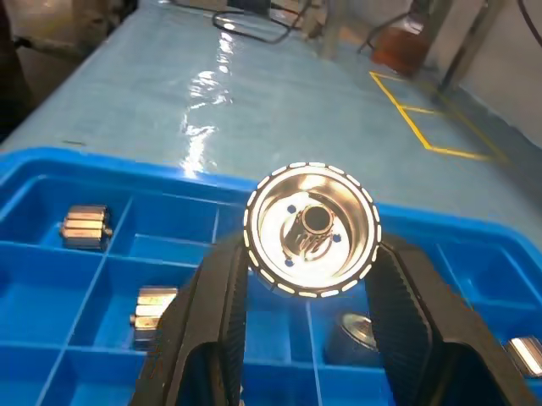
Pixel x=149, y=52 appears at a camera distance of 52.4cm.
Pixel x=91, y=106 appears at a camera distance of 36.6cm.
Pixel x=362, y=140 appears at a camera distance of 46.3cm.
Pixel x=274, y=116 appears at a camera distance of 45.5cm.
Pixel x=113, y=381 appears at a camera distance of 15.9cm.
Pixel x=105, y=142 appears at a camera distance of 32.2cm.
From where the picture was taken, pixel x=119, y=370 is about 15.2cm away.
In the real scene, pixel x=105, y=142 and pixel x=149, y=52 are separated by 27.2cm, point to point.
